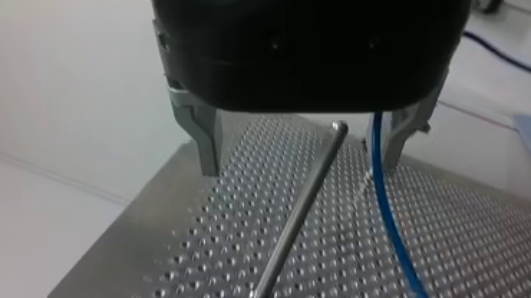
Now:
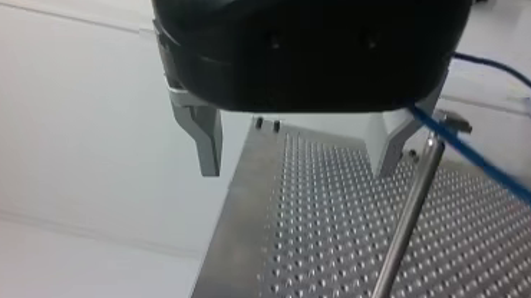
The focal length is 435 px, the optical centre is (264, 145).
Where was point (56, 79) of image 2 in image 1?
[57, 25]
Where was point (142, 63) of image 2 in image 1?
[142, 22]
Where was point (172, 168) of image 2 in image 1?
[159, 130]
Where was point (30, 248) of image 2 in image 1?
[11, 186]
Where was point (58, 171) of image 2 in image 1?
[47, 116]
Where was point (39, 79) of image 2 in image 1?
[40, 22]
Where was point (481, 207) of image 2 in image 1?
[430, 207]
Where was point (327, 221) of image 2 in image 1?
[266, 194]
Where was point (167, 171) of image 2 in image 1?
[153, 132]
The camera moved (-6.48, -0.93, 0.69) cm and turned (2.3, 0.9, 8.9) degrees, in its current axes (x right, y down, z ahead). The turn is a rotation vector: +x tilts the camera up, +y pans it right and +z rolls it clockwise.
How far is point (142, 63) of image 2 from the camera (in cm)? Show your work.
Same point in image 1: (142, 22)
Lens distortion: small
Corrected for the turn = (142, 22) rotated by (-2.3, -0.9, -8.9) degrees = (120, 61)
Disparity in x = 120 − 142 = -22 px
Pixels from centre = 120 − 264 = -144 px
Depth = (focal length × move right − pixels from centre × move ahead) / disparity = (435 × (-6.48) − (-144) × 0.69) / (-22) = (-2818.8 − (-99.36)) / (-22) = -2719.44 / (-22) = 123.6 cm
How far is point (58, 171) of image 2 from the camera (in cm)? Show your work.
Same point in image 1: (47, 116)
Lens distortion: small
Corrected for the turn = (47, 116) rotated by (-2.3, -0.9, -8.9) degrees = (38, 168)
Disparity in x = 38 − 58 = -20 px
Pixels from centre = 38 − 264 = -226 px
Depth = (focal length × move right − pixels from centre × move ahead) / disparity = (435 × (-6.48) − (-226) × 0.69) / (-20) = (-2818.8 − (-155.94)) / (-20) = -2662.86 / (-20) = 133.1 cm
